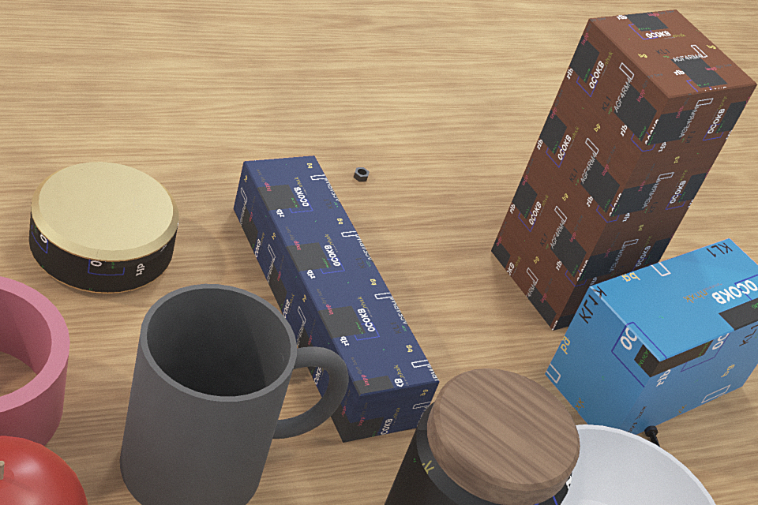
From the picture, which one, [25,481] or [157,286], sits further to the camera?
[157,286]

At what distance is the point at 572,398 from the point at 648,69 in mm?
202

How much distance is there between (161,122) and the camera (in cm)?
82.4

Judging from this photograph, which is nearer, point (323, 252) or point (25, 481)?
point (25, 481)

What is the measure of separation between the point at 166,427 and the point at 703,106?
0.342 m

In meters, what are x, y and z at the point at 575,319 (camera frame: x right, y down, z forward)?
(0.115, 0.040, 0.702)

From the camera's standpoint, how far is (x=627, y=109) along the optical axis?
2.207ft

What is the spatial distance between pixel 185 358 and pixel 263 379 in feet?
0.138

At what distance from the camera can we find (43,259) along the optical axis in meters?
0.688

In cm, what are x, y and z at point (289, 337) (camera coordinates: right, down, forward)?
(-4.3, 4.1, 57.5)

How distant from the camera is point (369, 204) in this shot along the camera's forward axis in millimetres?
815

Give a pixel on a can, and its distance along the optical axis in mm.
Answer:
(103, 227), 686 mm

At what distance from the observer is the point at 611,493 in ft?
2.200

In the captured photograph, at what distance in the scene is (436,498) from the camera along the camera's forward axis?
1.660ft

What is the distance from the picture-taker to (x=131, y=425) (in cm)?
58.1

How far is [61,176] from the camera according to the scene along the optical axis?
70.9cm

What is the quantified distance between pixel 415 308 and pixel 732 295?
0.191 meters

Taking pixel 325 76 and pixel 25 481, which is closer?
pixel 25 481
